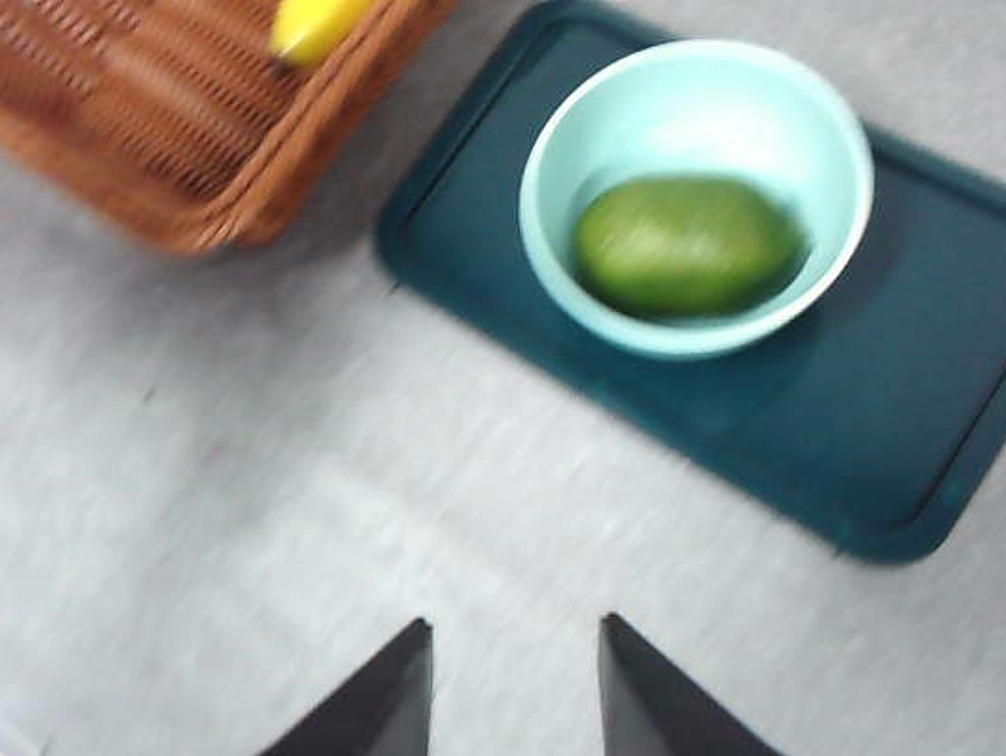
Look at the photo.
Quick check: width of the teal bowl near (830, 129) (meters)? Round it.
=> roughly 0.12m
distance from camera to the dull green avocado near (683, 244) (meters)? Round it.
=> That's 0.30m.
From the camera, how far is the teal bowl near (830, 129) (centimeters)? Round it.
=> Maybe 30cm.
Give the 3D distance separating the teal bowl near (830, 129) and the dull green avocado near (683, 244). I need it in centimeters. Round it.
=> 7cm or so.
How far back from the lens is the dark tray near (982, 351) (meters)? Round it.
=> The camera is 0.32m from the dark tray near (982, 351).
